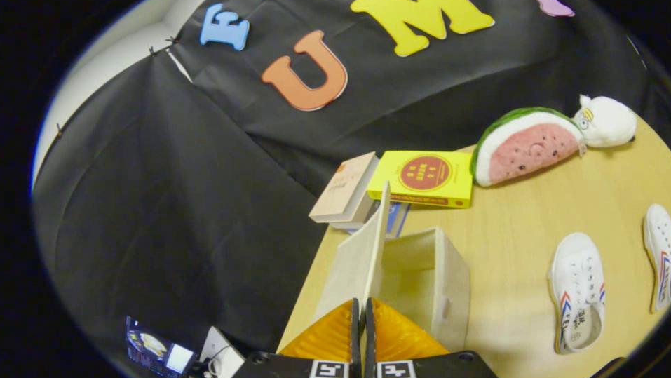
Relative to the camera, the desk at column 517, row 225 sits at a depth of 34.2 cm.
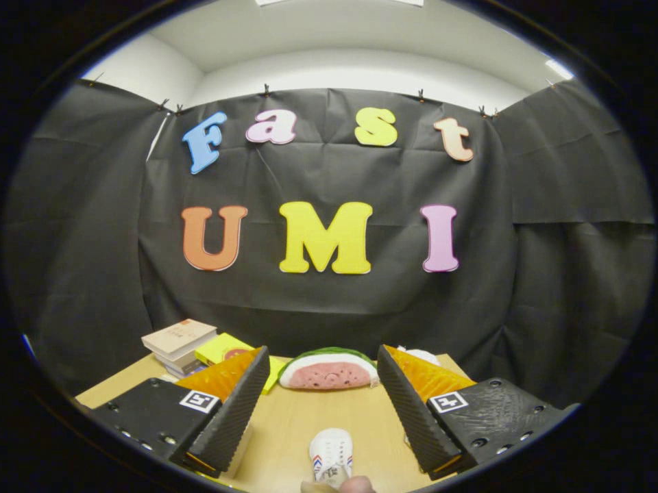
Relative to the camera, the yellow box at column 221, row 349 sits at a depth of 57.0 cm.
